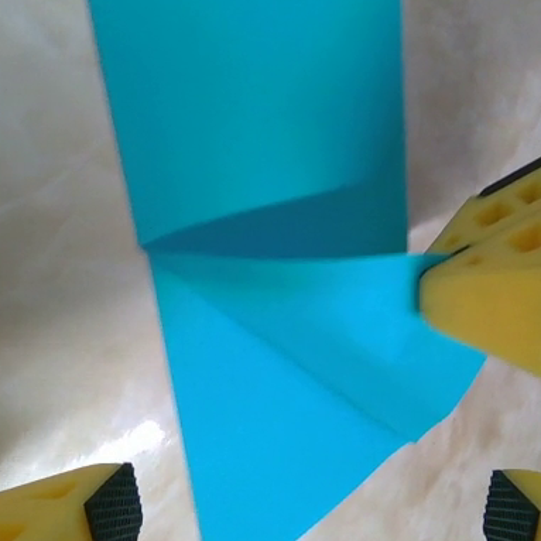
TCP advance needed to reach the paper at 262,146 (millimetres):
76
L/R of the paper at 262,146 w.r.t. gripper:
left
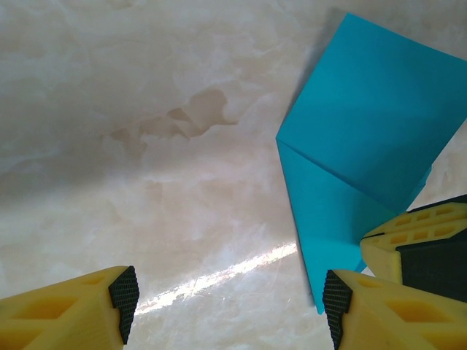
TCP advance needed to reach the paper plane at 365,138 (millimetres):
116
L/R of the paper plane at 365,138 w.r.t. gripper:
right
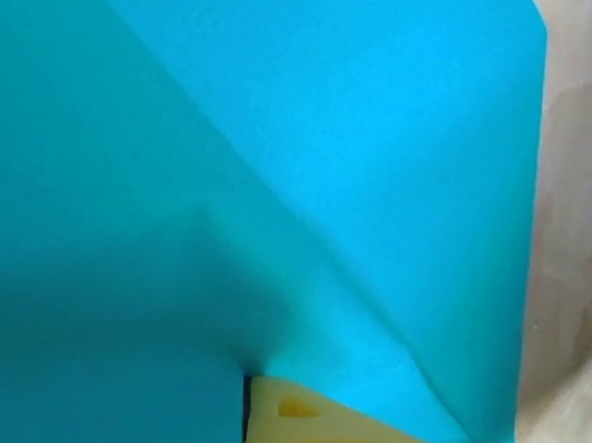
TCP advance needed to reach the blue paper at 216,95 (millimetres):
8
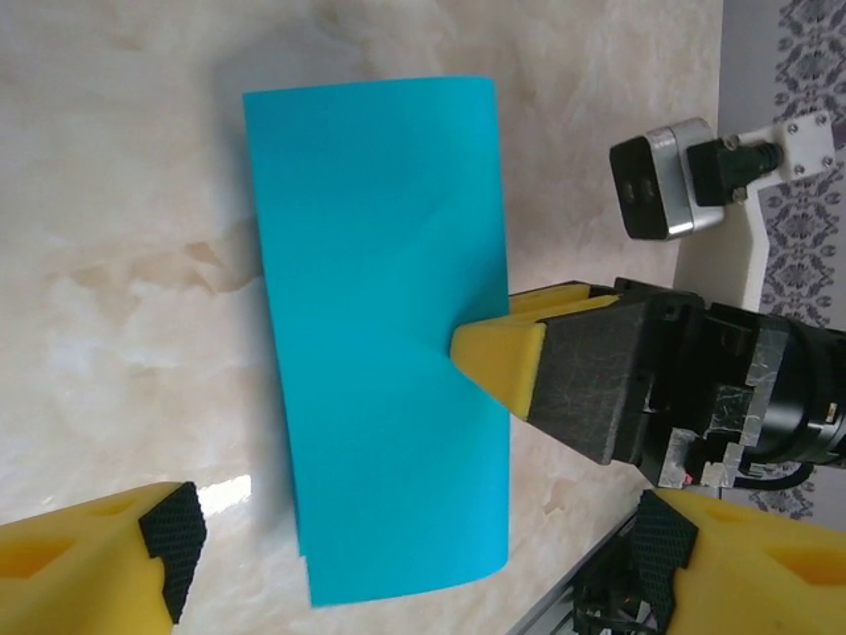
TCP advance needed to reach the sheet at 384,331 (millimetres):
112
